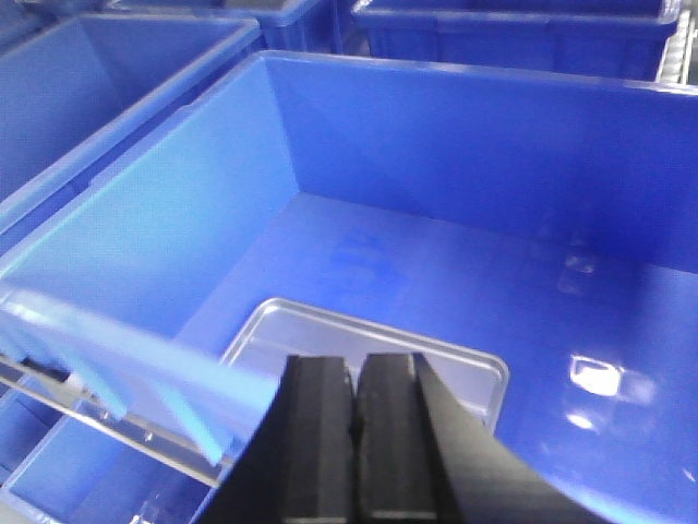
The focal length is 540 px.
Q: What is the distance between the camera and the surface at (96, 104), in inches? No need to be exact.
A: The surface at (96, 104) sits about 33 inches away.
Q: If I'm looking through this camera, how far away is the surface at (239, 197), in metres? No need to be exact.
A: Its depth is about 0.53 metres.
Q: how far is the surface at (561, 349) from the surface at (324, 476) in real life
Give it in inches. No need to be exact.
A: approx 15 inches
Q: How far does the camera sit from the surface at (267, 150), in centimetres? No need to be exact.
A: Somewhere near 55 centimetres.
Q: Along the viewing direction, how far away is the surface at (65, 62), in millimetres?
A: Looks like 781 millimetres.
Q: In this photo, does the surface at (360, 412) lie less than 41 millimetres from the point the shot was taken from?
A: No.
